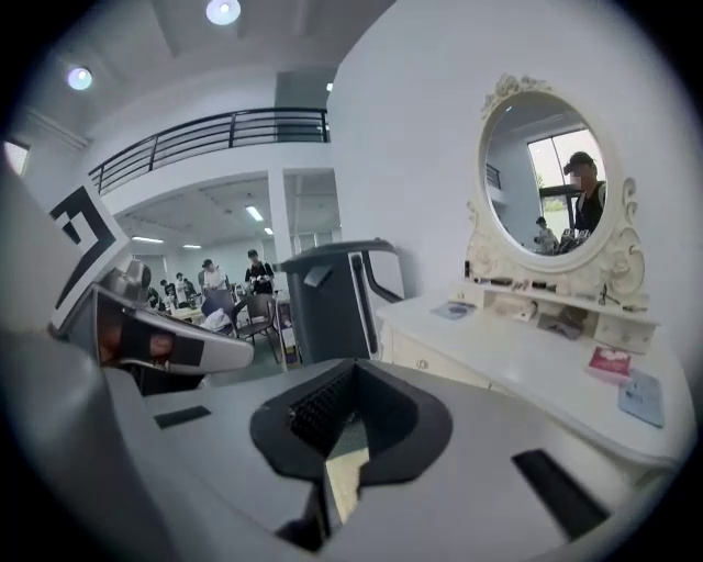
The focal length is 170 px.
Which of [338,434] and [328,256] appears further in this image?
[328,256]

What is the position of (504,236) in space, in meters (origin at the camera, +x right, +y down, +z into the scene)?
(0.545, -0.156, 0.475)

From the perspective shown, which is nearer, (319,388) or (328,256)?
(319,388)

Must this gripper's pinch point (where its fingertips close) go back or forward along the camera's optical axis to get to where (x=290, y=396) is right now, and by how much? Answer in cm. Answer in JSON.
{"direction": "back", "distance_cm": 4.8}

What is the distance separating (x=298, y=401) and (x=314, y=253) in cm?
74.0

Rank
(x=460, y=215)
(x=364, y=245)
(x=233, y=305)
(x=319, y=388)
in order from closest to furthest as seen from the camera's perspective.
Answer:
(x=319, y=388), (x=460, y=215), (x=364, y=245), (x=233, y=305)

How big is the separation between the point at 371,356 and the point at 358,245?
628 millimetres

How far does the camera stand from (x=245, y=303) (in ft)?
6.354

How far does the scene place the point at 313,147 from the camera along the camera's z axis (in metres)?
2.064

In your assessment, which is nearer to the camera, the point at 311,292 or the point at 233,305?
the point at 311,292

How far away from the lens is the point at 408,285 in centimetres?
102.2

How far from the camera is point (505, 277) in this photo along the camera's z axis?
1.619 ft

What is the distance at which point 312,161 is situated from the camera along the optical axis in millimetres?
2089

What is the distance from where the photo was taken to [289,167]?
2.018m

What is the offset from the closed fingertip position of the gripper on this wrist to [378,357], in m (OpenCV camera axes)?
(0.146, 0.407, 0.818)

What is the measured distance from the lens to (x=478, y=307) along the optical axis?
21.14 inches

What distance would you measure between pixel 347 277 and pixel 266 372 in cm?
147.9

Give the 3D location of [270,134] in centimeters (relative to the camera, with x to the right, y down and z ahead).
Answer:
(-131.5, -227.1, 194.3)

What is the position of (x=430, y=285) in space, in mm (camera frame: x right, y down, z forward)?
(414, 36, 870)

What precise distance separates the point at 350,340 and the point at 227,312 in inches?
66.90

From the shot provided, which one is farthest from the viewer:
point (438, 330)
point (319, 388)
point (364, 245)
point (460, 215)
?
point (364, 245)

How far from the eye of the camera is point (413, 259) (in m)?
0.947

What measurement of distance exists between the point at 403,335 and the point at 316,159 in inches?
102.41

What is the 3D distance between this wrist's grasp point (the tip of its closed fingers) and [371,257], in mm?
783

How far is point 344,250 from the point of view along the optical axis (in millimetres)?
799

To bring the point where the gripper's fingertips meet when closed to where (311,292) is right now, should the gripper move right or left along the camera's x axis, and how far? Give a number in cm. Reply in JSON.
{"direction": "left", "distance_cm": 19.6}

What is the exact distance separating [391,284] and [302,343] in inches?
23.29
